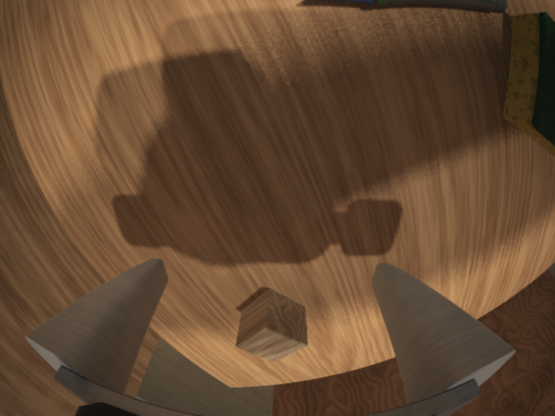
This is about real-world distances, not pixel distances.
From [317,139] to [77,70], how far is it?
13.9 centimetres

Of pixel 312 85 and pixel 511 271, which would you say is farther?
pixel 511 271

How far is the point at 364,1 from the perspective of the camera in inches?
2.47

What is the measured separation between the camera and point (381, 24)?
74 millimetres

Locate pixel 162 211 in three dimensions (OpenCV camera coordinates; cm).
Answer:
(-6.3, 0.2, 11.9)

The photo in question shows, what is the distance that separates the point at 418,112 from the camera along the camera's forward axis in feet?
0.298

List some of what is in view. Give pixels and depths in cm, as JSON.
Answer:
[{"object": "block", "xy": [272, 327], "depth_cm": 11.8}]

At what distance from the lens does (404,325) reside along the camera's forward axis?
66 mm

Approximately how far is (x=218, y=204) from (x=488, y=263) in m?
0.209

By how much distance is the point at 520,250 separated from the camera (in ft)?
0.423

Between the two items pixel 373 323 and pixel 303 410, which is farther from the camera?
pixel 303 410

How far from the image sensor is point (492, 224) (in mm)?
118

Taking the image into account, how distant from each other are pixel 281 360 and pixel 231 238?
147mm

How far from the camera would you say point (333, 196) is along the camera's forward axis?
0.369 feet

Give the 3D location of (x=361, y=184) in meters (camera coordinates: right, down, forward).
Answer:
(0.041, -0.012, 0.109)

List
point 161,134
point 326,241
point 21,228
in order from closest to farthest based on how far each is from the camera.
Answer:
point 161,134
point 326,241
point 21,228

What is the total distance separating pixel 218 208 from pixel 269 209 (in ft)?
0.085

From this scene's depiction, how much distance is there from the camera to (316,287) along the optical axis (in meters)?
0.141
